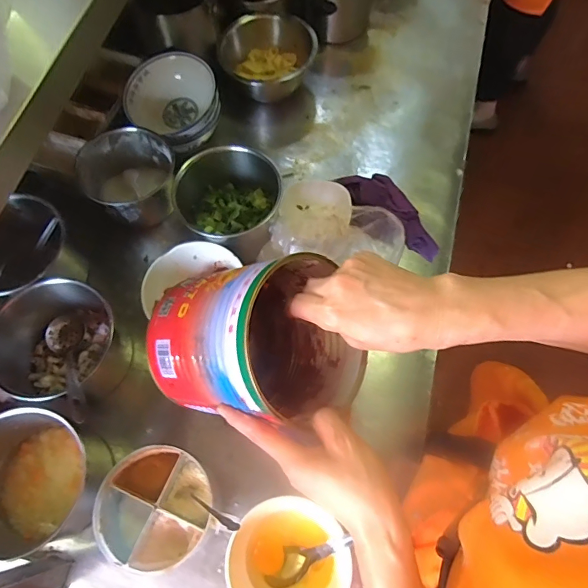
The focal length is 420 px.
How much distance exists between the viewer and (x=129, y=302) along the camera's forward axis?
0.67 meters

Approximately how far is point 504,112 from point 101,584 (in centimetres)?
192.3

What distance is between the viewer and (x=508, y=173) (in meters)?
1.67

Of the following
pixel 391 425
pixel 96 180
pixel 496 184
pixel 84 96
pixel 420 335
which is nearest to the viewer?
pixel 420 335

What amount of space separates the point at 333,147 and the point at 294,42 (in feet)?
0.71

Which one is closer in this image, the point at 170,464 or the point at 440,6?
the point at 170,464

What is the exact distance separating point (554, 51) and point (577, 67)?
12.6 centimetres

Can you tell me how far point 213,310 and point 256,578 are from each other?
345 mm

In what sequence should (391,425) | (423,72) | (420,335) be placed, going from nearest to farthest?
(420,335) → (391,425) → (423,72)

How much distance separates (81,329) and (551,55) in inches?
77.28

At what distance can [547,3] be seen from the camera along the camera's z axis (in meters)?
1.19

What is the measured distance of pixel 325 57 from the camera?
33.59 inches

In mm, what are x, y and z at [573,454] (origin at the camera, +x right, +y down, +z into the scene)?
(160, 92, 240)

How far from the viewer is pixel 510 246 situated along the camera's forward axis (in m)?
1.54

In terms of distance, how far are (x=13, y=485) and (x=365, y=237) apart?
580 millimetres

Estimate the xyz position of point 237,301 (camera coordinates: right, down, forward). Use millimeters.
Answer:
(-46, 6, 340)

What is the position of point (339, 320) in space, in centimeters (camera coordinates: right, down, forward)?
(3.4, 2.1, 32.0)

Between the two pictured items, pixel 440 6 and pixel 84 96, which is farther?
pixel 440 6

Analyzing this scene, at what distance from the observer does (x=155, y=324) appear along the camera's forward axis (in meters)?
0.43

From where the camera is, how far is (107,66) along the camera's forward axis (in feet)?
2.68

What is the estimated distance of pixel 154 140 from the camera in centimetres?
69.1

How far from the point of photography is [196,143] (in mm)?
723

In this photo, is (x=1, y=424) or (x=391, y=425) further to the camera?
(x=391, y=425)
